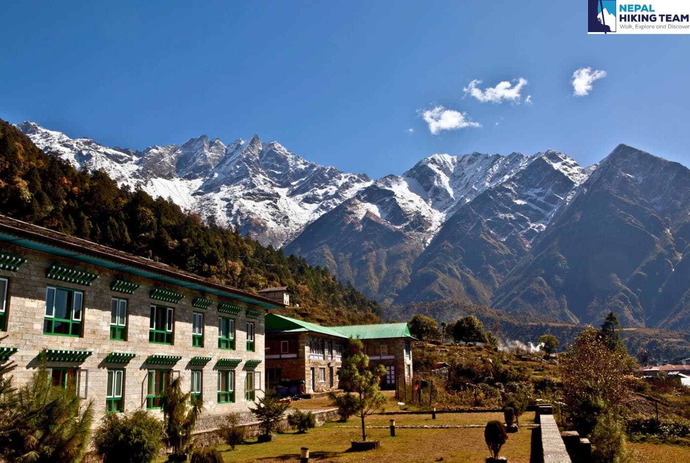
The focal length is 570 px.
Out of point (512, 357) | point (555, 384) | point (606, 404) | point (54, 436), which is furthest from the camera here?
point (512, 357)

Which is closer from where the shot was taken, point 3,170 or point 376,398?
point 376,398

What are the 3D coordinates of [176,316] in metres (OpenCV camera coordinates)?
(-8.46, 4.26, 28.44)

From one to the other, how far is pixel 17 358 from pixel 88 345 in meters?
3.15

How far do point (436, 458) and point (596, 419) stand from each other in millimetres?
5466

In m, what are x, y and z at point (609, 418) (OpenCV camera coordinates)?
(7.06, 5.01, 15.14)

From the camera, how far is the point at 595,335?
33.3 meters

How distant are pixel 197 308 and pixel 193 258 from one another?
4928 centimetres

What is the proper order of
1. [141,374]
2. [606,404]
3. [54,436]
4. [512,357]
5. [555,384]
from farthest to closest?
1. [512,357]
2. [555,384]
3. [141,374]
4. [606,404]
5. [54,436]

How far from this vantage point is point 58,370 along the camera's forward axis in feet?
69.9

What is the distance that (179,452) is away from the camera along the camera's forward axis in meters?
18.4

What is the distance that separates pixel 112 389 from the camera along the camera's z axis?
77.5 ft

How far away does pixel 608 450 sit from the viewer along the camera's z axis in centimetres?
1400

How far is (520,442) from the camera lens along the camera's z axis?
21188 millimetres

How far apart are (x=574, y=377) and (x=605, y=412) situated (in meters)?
9.37

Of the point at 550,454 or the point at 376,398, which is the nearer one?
the point at 550,454

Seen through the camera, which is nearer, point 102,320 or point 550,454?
point 550,454

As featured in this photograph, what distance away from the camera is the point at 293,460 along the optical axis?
19.8 meters

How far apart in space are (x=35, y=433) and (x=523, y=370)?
56.8 metres

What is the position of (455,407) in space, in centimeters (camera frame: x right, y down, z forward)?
(745, 1189, 3838)

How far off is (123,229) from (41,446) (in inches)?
2559

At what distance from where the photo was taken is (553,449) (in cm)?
1104

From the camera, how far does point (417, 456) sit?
765 inches
